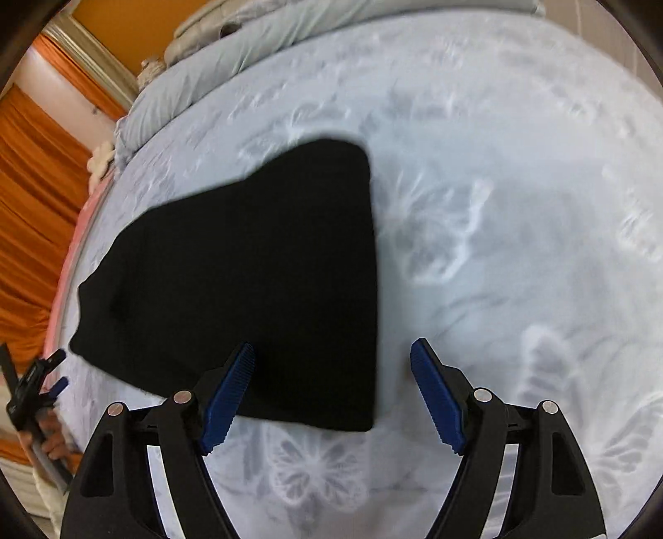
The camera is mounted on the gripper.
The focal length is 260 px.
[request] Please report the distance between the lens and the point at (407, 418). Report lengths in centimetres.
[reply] It's roughly 11.2 centimetres from the lens.
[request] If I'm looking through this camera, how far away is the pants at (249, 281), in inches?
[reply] Roughly 6.7 inches from the viewpoint.
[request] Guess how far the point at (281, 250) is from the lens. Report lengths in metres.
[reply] Close to 0.167 metres.
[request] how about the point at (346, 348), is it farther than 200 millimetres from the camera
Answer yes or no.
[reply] No.
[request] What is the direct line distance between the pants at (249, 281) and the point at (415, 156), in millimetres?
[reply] It's about 152 millimetres.
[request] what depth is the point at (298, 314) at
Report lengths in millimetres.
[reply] I'd estimate 148 millimetres.
